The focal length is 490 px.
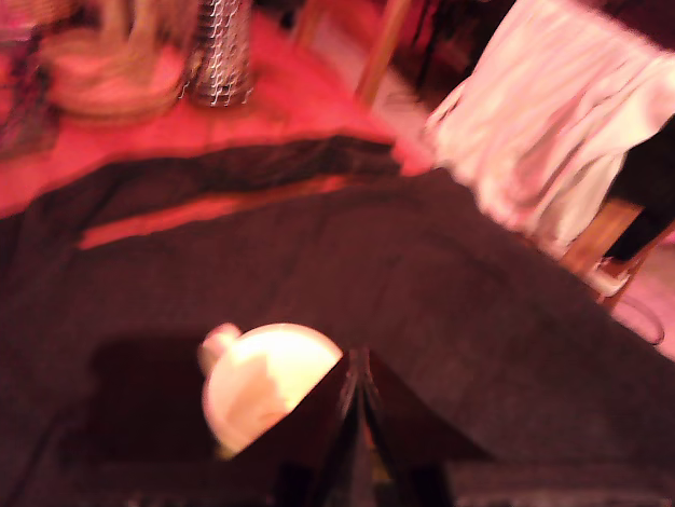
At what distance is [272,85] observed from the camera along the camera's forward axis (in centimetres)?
71.3

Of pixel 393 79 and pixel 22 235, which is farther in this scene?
pixel 393 79

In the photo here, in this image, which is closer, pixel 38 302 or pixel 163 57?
pixel 38 302

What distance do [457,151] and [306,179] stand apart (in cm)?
31.6

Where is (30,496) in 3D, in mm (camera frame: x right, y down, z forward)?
(-185, 147, 292)

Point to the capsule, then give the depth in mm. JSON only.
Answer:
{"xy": [265, 385], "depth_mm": 319}

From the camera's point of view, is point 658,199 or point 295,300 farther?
point 658,199

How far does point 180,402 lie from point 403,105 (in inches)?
82.63

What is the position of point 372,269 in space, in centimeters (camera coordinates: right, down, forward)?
(3.4, 1.5, 46.8)

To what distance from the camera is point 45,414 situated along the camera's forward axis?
32.8cm

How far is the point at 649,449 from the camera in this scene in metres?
0.375

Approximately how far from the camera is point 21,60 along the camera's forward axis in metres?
0.481

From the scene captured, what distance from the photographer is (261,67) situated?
2.456ft

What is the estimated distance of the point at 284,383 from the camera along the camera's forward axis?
0.324 metres

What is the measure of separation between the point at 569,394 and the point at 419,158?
0.337 m

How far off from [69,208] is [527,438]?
0.432m

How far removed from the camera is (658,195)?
54.3cm

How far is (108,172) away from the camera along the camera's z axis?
47.6 centimetres
